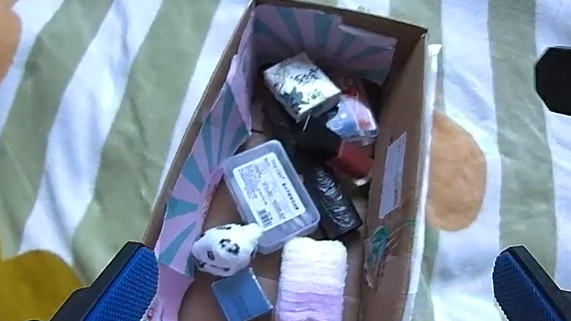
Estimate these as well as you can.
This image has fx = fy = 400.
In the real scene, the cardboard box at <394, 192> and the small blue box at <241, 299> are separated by 15.3 centimeters, point to point.
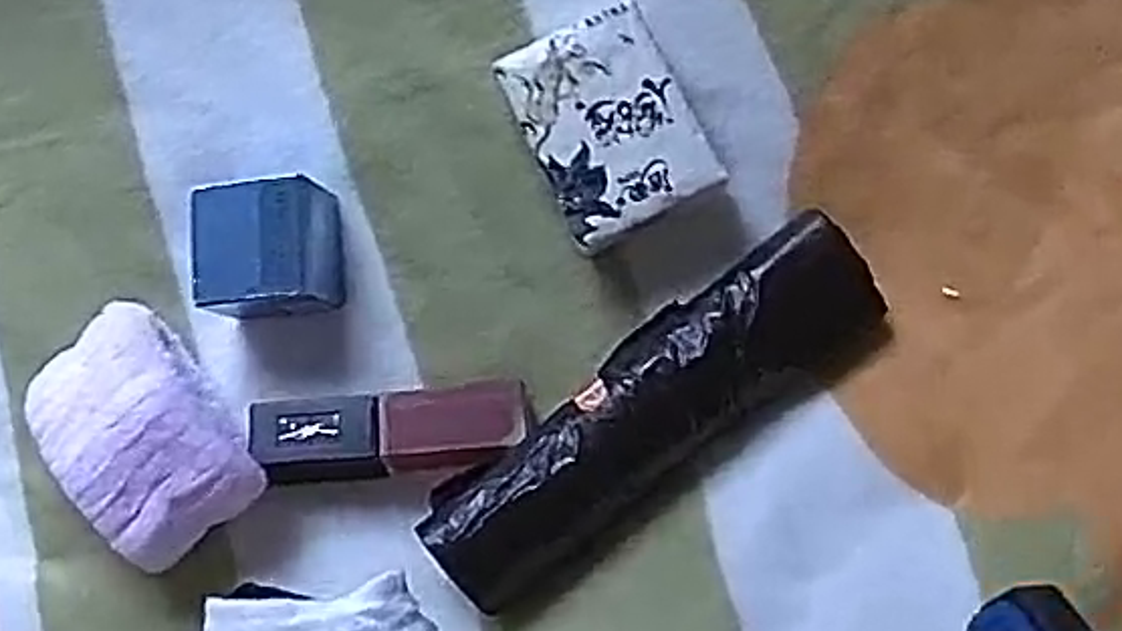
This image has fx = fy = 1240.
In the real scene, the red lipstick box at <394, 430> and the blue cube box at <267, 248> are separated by 6.3 centimeters, point to point.
